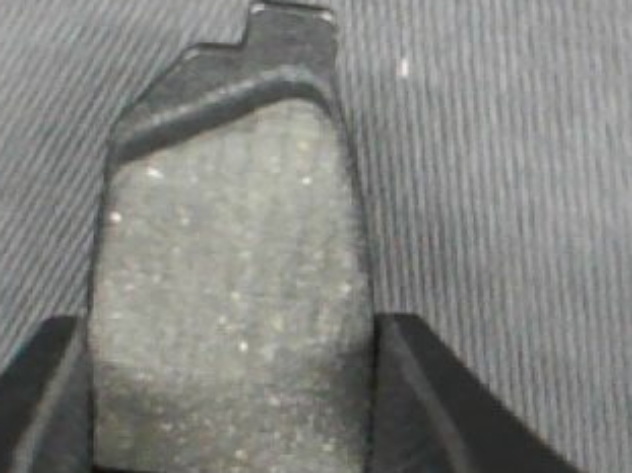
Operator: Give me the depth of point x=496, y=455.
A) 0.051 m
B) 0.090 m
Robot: B
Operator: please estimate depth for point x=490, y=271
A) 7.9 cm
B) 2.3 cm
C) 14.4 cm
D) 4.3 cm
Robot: C
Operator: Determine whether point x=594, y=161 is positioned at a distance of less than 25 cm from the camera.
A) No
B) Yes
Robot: B
